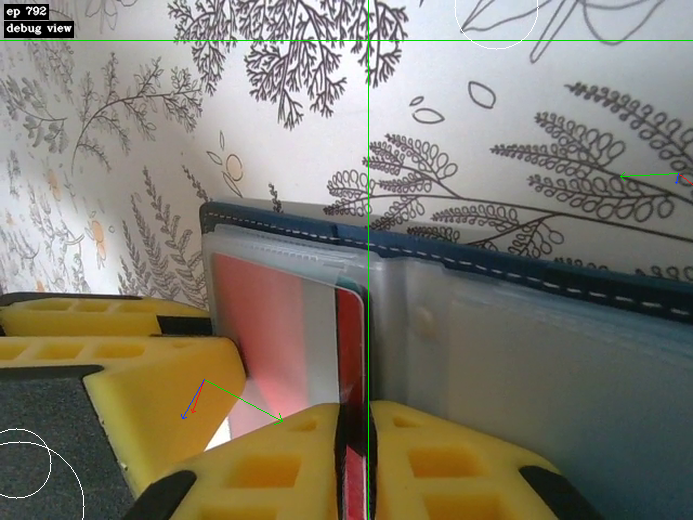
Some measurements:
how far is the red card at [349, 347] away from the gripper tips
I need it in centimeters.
1.8cm.
